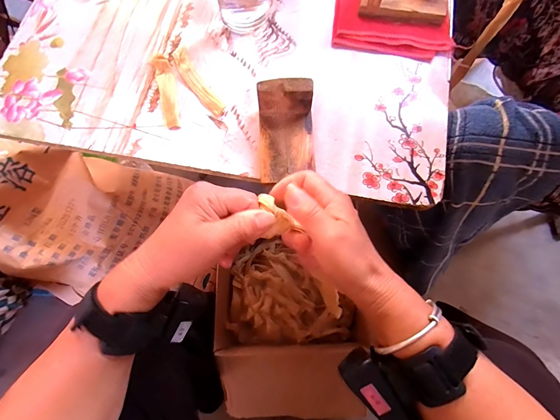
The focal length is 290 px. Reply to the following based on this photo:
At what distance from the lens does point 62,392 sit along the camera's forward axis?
8.54 inches

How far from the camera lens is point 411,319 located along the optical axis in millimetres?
224

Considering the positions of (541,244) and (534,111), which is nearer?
(534,111)

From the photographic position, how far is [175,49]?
402 mm

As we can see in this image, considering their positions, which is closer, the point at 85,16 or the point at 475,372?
the point at 475,372

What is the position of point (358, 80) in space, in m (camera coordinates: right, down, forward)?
(0.102, -0.169, 0.383)

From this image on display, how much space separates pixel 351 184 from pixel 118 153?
285mm

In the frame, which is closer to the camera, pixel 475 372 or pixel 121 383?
pixel 475 372

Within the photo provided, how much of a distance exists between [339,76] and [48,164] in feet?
1.62

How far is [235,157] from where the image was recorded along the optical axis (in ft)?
1.17

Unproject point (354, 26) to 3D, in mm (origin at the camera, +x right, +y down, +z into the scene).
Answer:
(101, -249, 396)

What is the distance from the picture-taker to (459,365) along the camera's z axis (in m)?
0.22

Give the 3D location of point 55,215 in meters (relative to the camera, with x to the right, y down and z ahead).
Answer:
(-0.385, 0.010, 0.501)

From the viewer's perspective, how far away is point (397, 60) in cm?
38.9

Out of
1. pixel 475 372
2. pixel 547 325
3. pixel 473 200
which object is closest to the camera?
pixel 475 372

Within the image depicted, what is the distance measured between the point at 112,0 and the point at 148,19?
6.9 cm

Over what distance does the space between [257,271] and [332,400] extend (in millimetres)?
294

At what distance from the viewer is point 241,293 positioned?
0.65 meters

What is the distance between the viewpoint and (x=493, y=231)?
2.509 ft

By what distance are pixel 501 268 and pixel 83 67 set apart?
94.1 centimetres

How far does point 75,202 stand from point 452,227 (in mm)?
633

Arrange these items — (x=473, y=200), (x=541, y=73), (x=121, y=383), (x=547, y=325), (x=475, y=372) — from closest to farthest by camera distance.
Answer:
(x=475, y=372) → (x=121, y=383) → (x=473, y=200) → (x=541, y=73) → (x=547, y=325)

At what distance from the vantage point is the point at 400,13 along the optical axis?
39.0 cm
